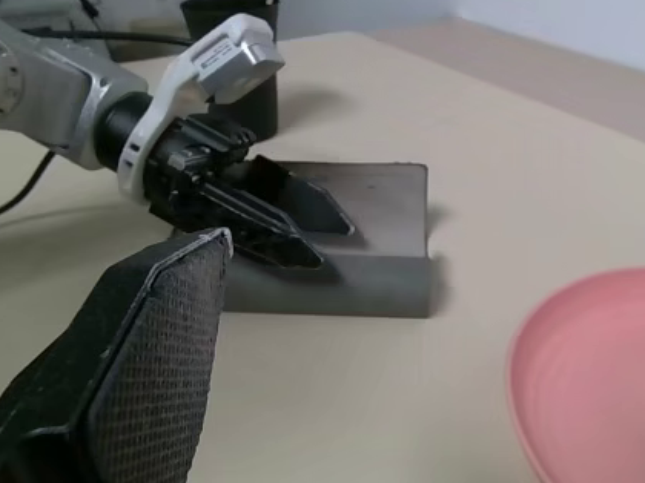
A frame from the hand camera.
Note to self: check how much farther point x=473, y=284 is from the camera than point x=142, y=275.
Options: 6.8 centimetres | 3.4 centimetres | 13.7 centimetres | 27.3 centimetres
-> 27.3 centimetres
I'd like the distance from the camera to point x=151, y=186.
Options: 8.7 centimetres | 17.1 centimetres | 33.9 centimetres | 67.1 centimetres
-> 33.9 centimetres
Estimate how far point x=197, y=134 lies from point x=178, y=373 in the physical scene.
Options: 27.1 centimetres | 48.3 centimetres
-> 27.1 centimetres
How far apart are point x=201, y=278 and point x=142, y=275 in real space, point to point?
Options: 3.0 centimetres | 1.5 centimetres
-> 1.5 centimetres
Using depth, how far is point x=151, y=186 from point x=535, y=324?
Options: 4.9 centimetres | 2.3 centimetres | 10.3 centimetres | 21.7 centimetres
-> 21.7 centimetres
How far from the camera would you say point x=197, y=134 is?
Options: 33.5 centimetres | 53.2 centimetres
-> 33.5 centimetres
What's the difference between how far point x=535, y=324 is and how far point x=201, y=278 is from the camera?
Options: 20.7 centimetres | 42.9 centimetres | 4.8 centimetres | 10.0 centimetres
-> 20.7 centimetres
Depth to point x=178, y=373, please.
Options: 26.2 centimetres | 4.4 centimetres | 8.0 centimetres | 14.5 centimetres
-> 8.0 centimetres
